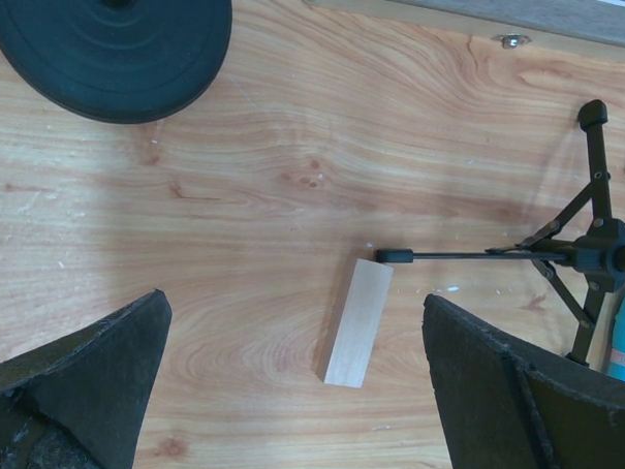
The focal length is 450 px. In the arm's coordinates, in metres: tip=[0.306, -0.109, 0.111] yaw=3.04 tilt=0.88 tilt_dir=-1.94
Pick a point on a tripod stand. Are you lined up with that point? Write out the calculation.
Tripod stand: pixel (606, 255)
Where the gripper would land if it went straight down: (236, 273)
Gap right in the image ≈ 0.189 m
Gap up in the image ≈ 0.013 m
Image right, in the arm's axes = (cos(yaw), sin(yaw)) = (cos(3.04), sin(3.04)) = (-0.995, 0.101)
Image up, in the arm's axes = (-sin(yaw), cos(yaw)) = (-0.101, -0.995)
Move = gap right · image right + gap up · image up = 0.189 · (-0.995, 0.101) + 0.013 · (-0.101, -0.995) = (-0.189, 0.006) m
Goal = tip + move = (0.306, -0.109) + (-0.189, 0.006) = (0.117, -0.103) m
Distance to move = √((-0.189)² + 0.006²) = 0.189 m
Lined up (within 0.02 m)? 0.189 ≥ 0.02, so no
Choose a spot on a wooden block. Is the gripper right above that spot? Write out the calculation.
Wooden block: pixel (351, 335)
Where the gripper would land if it went straight down: (236, 273)
Gap right in the image ≈ 0.066 m
Gap up in the image ≈ -0.036 m
Image right, in the arm's axes = (cos(yaw), sin(yaw)) = (cos(3.04), sin(3.04)) = (-0.995, 0.101)
Image up, in the arm's axes = (-sin(yaw), cos(yaw)) = (-0.101, -0.995)
Move = gap right · image right + gap up · image up = 0.066 · (-0.995, 0.101) + (-0.036) · (-0.101, -0.995) = (-0.062, 0.042) m
Goal = tip + move = (0.306, -0.109) + (-0.062, 0.042) = (0.244, -0.067) m
Distance to move = √((-0.062)² + 0.042²) = 0.075 m
Lined up (within 0.02 m)? 0.075 ≥ 0.02, so no
